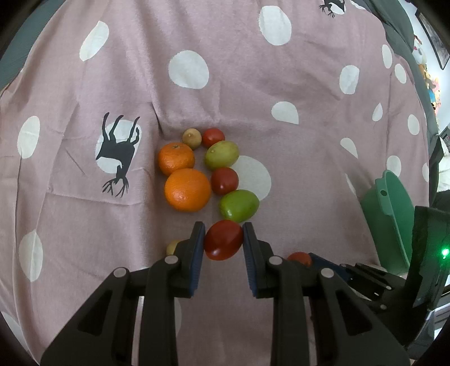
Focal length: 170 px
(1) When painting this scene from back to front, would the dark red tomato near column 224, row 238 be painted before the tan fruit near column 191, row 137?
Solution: no
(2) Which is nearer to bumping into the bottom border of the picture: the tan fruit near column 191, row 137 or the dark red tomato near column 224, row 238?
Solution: the dark red tomato
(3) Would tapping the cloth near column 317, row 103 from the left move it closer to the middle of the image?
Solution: no
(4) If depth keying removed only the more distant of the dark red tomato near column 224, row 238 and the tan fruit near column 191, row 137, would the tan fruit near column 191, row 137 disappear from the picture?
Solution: yes
